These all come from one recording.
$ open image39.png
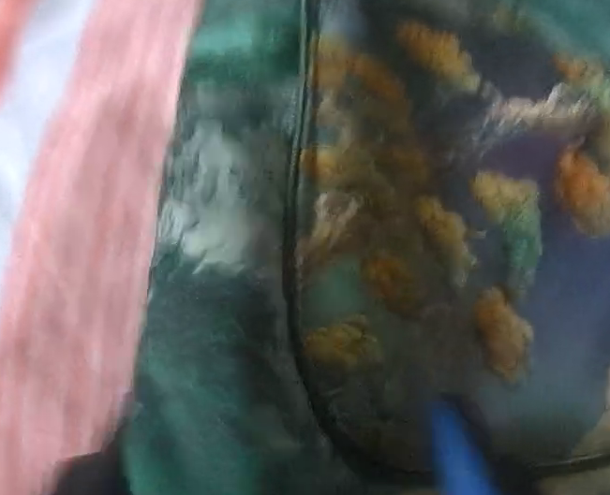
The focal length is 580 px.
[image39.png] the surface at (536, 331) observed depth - 5.7 inches
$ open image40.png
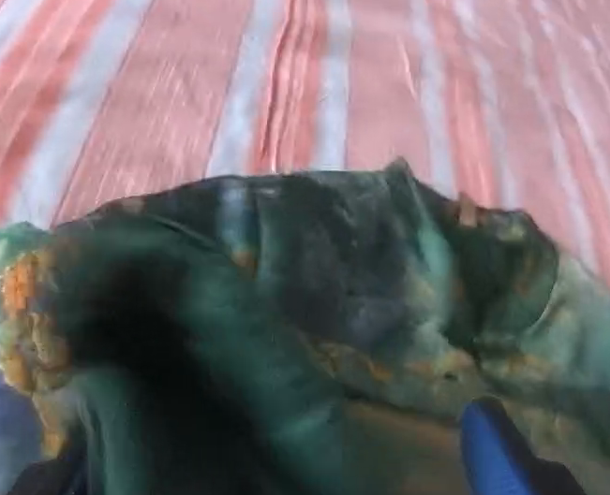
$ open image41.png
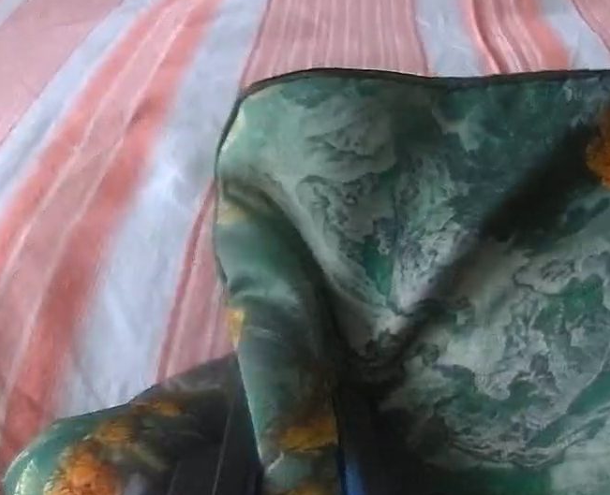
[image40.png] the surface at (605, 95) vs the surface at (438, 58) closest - The surface at (438, 58)
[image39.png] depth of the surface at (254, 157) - 5.4 inches
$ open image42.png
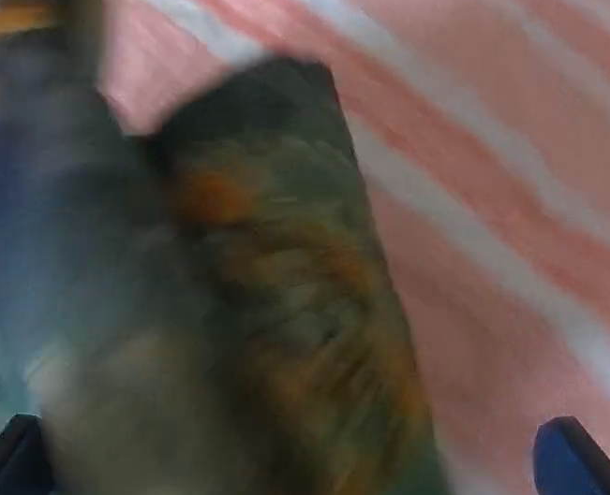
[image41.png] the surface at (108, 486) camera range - 3.6 inches
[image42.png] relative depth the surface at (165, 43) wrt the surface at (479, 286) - 3.0 inches
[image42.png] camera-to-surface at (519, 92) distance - 15.5 inches
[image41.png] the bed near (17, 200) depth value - 7.8 inches
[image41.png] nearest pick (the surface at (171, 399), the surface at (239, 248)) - The surface at (171, 399)
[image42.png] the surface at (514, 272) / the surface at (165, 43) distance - 11.4 inches
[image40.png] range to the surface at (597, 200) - 24.0 inches
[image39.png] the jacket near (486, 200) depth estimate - 6.1 inches
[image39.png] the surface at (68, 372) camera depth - 5.6 inches
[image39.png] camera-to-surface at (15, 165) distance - 6.5 inches
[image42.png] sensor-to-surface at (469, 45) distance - 16.1 inches
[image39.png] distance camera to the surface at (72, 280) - 5.9 inches
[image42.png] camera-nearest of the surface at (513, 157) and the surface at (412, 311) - The surface at (412, 311)
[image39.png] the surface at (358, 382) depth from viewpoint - 4.9 inches
